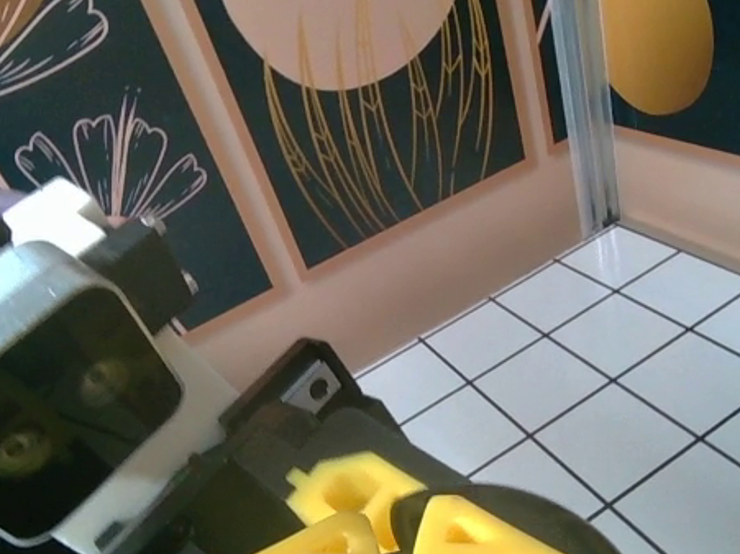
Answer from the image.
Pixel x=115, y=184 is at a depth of 61.6 centimetres.
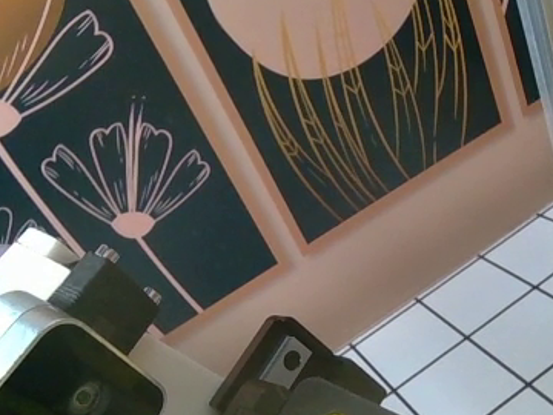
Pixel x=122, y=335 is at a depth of 14.9 centimetres.
